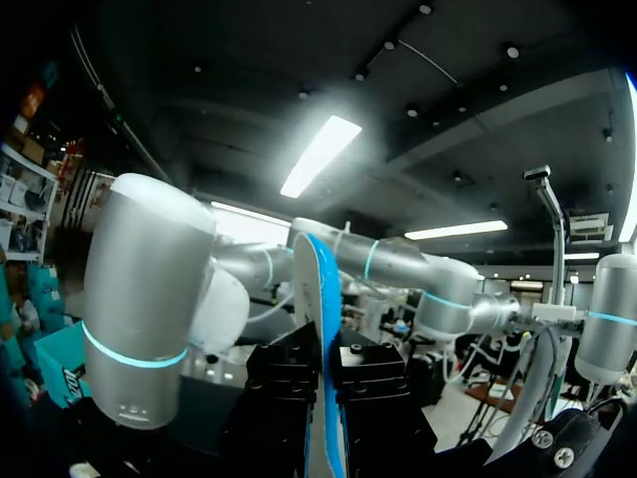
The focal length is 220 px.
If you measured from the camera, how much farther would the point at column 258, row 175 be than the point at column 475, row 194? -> Approximately 1.25 metres
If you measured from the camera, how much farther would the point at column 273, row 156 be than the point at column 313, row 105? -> Approximately 1.14 metres
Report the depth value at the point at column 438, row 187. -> Approximately 2.97 metres
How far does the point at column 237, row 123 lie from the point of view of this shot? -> Approximately 2.61 metres
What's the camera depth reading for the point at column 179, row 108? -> Approximately 2.31 metres
